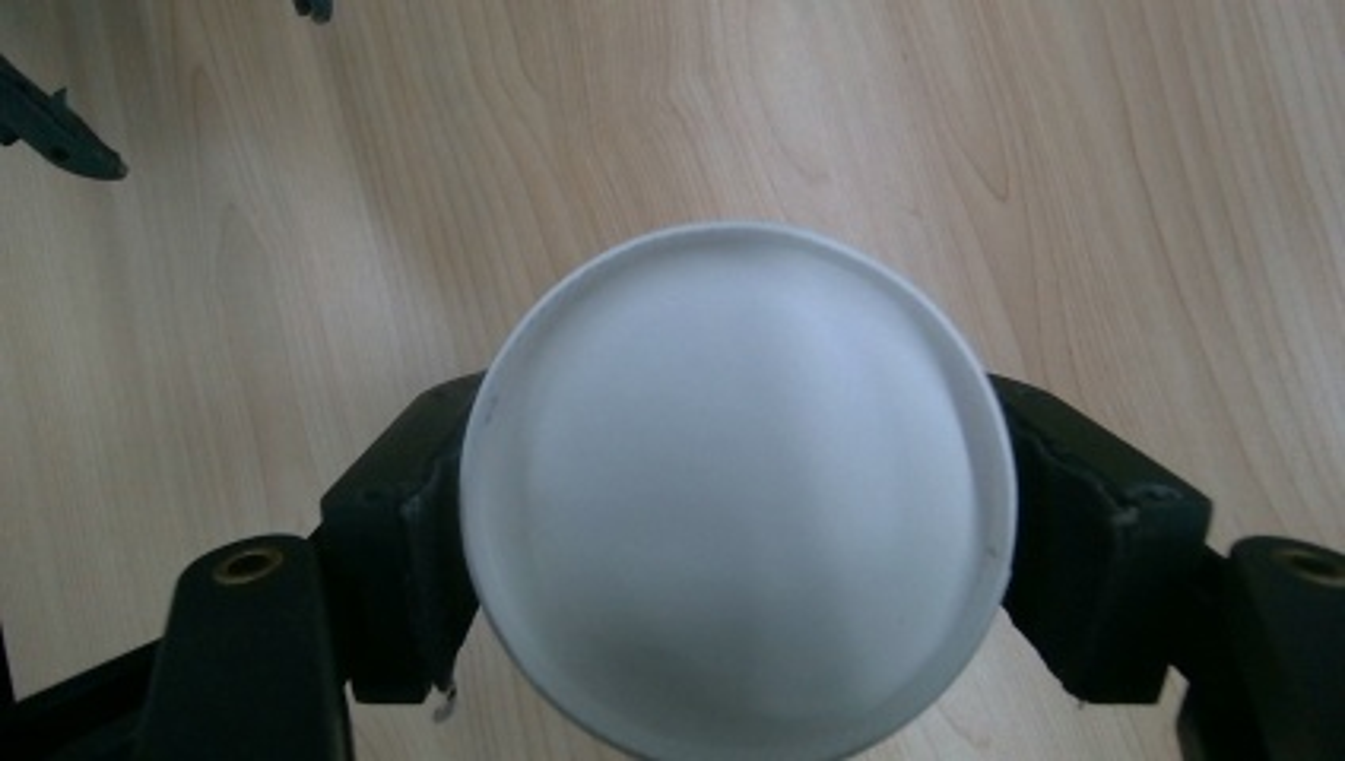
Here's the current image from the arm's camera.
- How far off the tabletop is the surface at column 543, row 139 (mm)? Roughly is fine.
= 0
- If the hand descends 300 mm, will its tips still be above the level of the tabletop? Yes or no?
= No.
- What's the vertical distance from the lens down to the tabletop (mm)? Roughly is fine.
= 253
